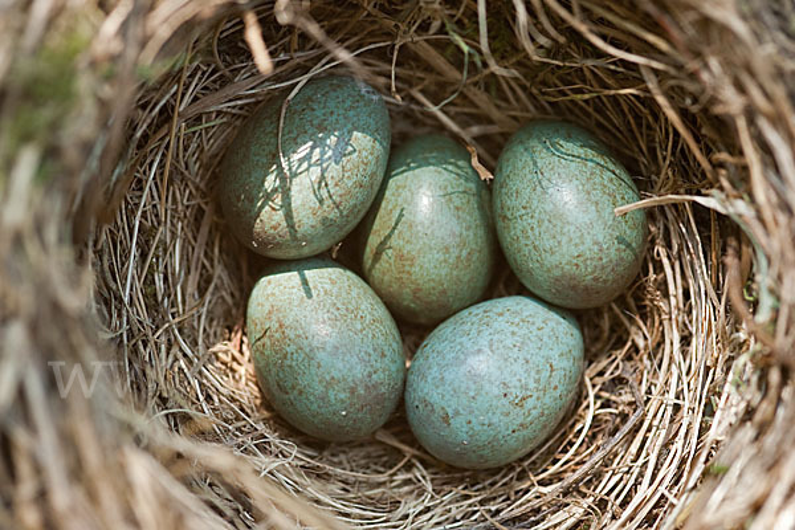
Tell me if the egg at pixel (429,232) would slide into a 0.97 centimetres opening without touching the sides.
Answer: No.
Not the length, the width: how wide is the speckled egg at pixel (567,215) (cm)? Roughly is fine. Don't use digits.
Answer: Two centimetres.
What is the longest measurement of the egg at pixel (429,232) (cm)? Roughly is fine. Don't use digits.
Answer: Three centimetres.
